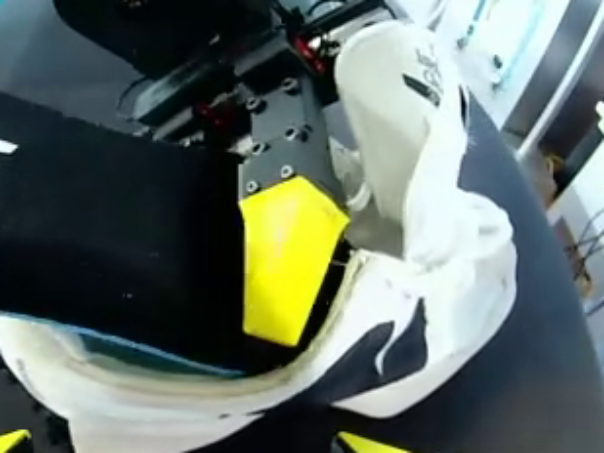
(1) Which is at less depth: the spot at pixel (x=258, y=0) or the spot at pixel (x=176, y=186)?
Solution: The spot at pixel (x=176, y=186)
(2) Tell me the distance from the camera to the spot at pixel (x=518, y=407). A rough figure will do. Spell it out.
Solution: Two hundred forty millimetres
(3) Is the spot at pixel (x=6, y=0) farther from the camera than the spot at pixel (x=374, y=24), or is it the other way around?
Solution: The spot at pixel (x=6, y=0)
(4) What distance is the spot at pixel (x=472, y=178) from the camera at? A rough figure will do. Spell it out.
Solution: Three hundred seventy-one millimetres
